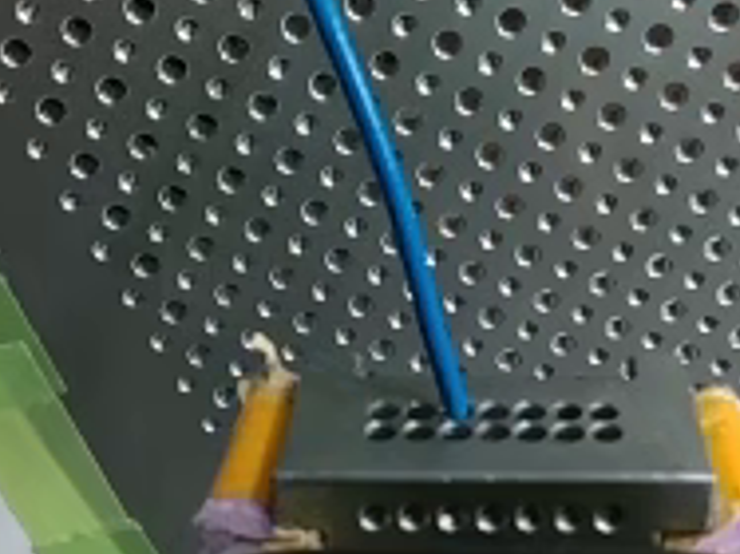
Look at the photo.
Operator: distance from camera to pixel (330, 334)? A rough figure will do.
Robot: 416mm
Operator: Could you work out the distance between pixel (45, 172) and pixel (330, 334)? A rough figure will do.
Robot: 107mm
Operator: Give the depth of pixel (191, 294) relative to the camera. A rough figure will do.
Robot: 407mm
